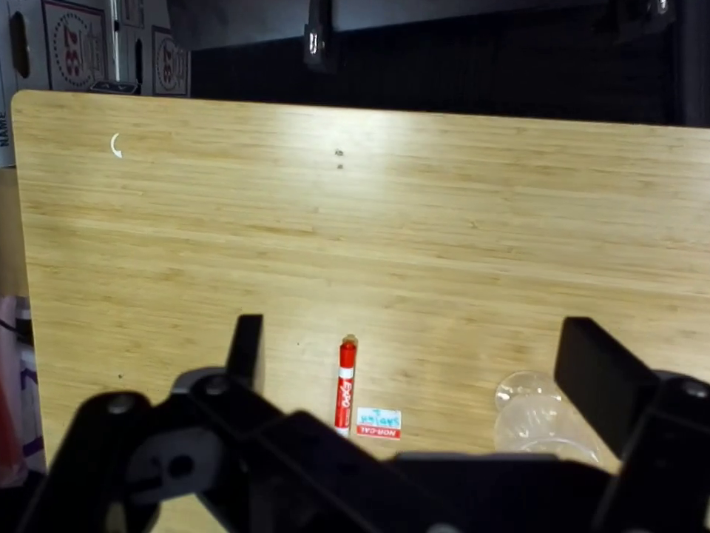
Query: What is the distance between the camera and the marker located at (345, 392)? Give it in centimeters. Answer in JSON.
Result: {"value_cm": 61.4}
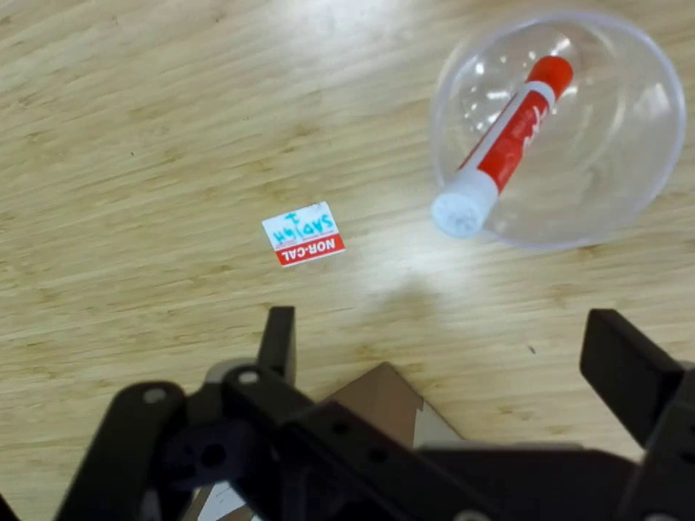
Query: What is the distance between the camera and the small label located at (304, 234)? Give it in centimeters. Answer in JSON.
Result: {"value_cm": 37.1}
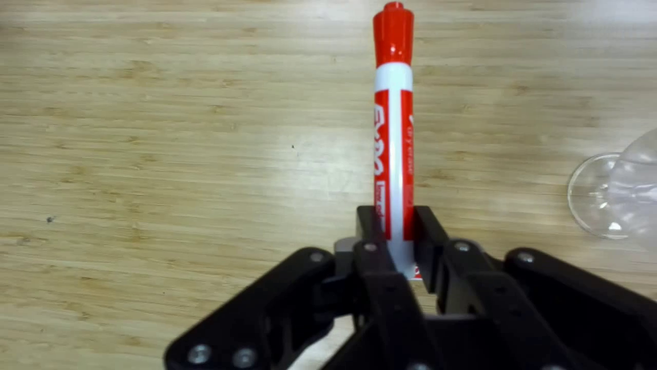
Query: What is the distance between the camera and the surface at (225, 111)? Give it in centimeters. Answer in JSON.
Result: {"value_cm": 33.3}
